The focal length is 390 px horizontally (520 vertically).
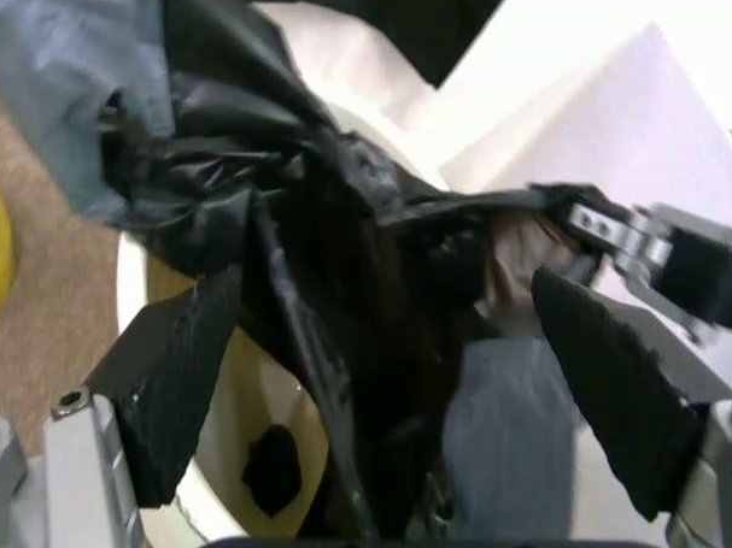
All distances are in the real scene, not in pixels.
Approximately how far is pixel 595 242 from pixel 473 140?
0.478 metres

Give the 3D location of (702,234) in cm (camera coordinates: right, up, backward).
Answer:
(16.8, 1.5, -19.9)

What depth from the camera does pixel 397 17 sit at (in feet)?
1.553

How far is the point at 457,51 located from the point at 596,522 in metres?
0.527

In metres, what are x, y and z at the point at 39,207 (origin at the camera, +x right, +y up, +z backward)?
(-0.343, 0.052, -0.400)

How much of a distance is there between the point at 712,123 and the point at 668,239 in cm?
43.4

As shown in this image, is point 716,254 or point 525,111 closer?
point 716,254

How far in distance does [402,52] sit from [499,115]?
0.233 metres

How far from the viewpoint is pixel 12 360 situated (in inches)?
13.48

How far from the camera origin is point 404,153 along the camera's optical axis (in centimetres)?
32.3

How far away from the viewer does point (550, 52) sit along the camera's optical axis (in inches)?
23.22

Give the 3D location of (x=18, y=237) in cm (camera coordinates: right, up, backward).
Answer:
(-34.7, 2.7, -38.0)

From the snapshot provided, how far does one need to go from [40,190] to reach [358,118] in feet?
1.175

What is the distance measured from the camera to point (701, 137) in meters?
0.518

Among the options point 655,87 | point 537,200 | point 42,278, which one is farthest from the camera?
point 655,87

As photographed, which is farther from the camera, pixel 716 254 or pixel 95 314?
pixel 95 314

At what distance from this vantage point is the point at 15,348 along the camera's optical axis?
1.136 ft

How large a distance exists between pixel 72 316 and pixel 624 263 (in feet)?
1.539

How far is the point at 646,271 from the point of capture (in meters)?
0.216

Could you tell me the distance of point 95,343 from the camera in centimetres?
38.5

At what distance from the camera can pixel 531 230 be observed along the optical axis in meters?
0.256

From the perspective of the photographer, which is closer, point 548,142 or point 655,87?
point 655,87

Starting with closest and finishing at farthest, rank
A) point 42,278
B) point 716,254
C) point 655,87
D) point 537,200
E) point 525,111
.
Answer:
point 716,254, point 537,200, point 42,278, point 655,87, point 525,111
